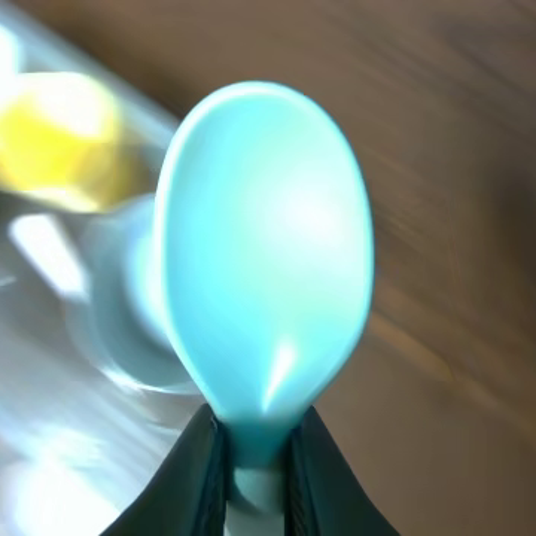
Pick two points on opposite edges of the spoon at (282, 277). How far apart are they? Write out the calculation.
Physical size ≈ 3.3 cm
Opposite edges: (162, 295), (372, 265)
Apparent size = sqrt((372 - 162)^2 + (295 - 265)^2) = 212 px
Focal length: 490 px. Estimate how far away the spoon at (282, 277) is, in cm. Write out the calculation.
Depth = focal length * physical size / apparent size = 490 * 3.3 / 212 = 7.6 cm
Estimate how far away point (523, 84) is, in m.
0.364
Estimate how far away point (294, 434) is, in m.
0.079
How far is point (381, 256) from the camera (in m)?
0.353
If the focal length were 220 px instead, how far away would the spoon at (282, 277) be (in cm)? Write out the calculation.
Depth = focal length * physical size / apparent size = 220 * 3.3 / 212 = 3.4 cm
